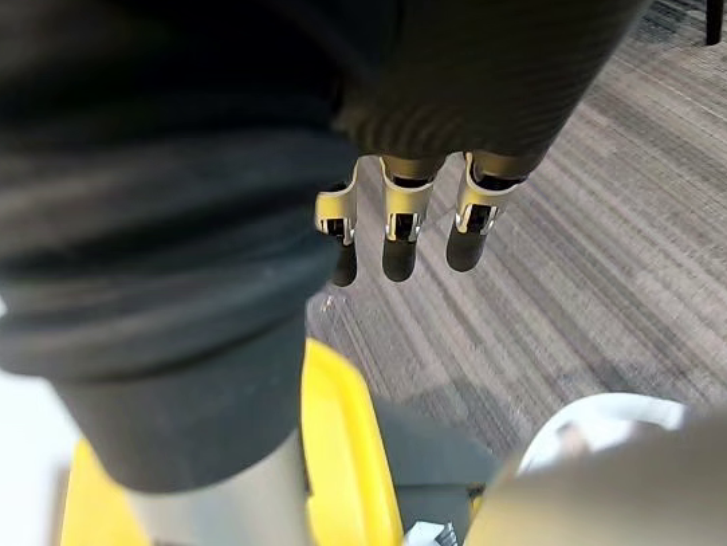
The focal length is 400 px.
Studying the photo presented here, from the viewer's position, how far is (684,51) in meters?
0.614

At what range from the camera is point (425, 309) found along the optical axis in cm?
69.4

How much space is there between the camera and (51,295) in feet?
0.167

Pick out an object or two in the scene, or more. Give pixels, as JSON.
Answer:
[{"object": "yellow lid", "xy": [346, 502]}]

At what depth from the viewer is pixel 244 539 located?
0.067m

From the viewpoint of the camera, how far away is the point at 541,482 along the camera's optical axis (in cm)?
12.6

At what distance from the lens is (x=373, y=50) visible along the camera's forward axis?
54mm

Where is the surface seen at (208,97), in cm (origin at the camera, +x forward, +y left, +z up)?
(4.6, 1.7, 1.9)

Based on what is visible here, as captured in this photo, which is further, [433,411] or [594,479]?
[433,411]

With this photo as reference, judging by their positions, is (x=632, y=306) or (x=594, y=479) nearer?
(x=594, y=479)

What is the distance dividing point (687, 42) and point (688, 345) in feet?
1.518

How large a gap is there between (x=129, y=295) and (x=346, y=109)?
0.128 feet

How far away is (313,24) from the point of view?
0.047 metres

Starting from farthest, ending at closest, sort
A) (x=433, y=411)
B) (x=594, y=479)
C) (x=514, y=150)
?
1. (x=433, y=411)
2. (x=594, y=479)
3. (x=514, y=150)

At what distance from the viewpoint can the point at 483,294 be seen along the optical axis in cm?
64.4

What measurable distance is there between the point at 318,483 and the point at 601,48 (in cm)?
23.4

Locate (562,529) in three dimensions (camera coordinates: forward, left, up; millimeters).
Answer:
(111, -58, -74)

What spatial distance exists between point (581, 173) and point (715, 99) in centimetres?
18.4
